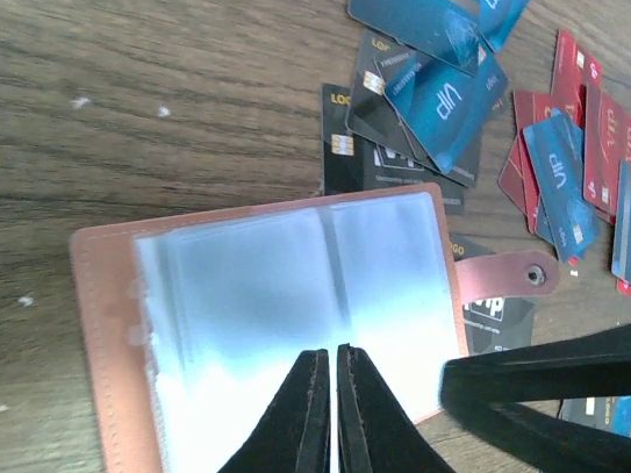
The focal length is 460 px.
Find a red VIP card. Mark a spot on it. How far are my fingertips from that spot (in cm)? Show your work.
Where the fingertips would meet: pixel (334, 375), depth ≈ 9.5 cm
Red VIP card: pixel (614, 136), depth ≈ 32.7 cm
Ahead = object depth - fingertip depth = 32.7 - 9.5 = 23.2 cm
Right of the fingertips ≈ 20.4 cm
Down from the fingertips ≈ -8.8 cm
Total distance = √(ahead² + right² + down²) = √(23.2² + 20.4² + (-8.8)²) = 32.1 cm
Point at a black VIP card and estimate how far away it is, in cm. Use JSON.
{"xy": [356, 165], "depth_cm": 20.1}
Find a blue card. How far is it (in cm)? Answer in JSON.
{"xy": [444, 104], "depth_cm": 23.2}
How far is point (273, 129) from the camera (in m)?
0.181
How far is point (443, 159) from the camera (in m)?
0.226
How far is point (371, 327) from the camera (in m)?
0.184
